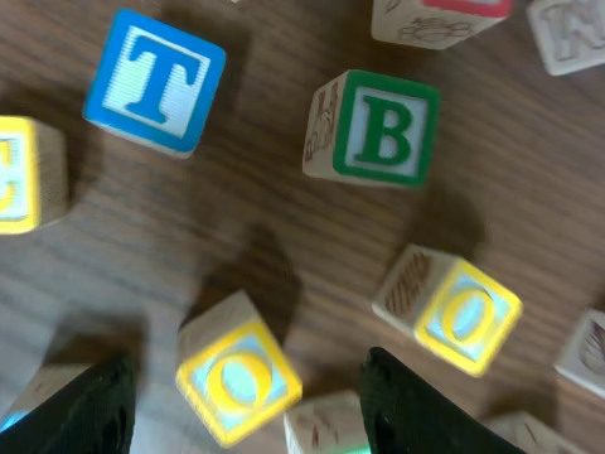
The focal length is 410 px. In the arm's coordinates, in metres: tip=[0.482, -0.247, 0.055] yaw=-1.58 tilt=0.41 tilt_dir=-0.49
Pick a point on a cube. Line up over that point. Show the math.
Cube: pixel (237, 380)
Spot straight below the gripper: (225, 335)
Offset right in the picture ~ 0.003 m
Offset up in the picture ~ -0.013 m
Picture right, in the arm's axes = (cos(yaw), sin(yaw)) = (cos(-1.58), sin(-1.58)) = (-0.009, -1.000)
Picture up, in the arm's axes = (-sin(yaw), cos(yaw)) = (1.000, -0.009)
Move = offset right * picture right + offset up * picture up = 0.003 * (-0.009, -1.000) + (-0.013) * (1.000, -0.009) = (-0.013, -0.003) m
Goal = tip + move = (0.482, -0.247) + (-0.013, -0.003) = (0.469, -0.250) m
Length of the move = sqrt((-0.013)**2 + (-0.003)**2) = 0.013 m
Lined up already (within 0.02 m)? 0.013 < 0.02, so yes
